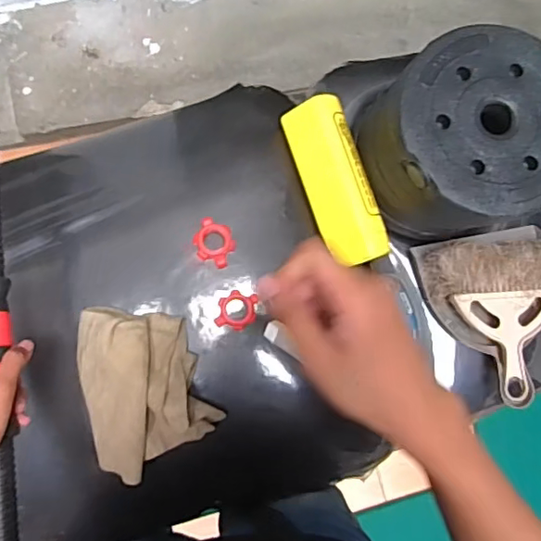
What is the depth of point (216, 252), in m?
0.577
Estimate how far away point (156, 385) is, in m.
0.532
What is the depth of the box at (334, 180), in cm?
59.5
